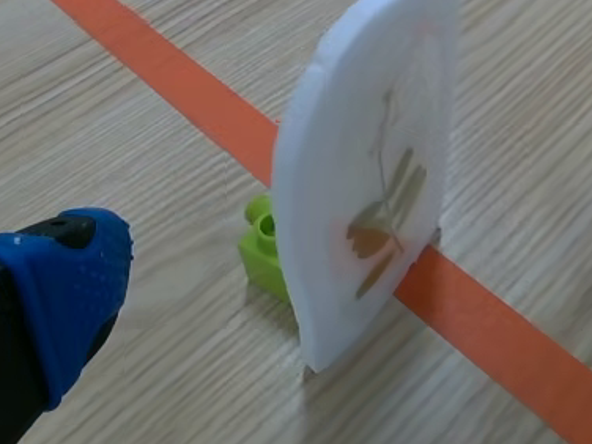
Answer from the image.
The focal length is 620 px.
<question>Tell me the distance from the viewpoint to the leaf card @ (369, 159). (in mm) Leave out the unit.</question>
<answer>118</answer>
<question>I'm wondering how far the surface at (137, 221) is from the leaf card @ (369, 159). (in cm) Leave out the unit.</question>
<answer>10</answer>
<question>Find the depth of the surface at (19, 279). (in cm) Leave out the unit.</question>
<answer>9</answer>
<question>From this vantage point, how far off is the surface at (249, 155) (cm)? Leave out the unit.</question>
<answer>21</answer>
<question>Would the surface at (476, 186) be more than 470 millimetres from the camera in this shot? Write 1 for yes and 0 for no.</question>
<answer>0</answer>
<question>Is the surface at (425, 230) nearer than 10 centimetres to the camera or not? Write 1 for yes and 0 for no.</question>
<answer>0</answer>
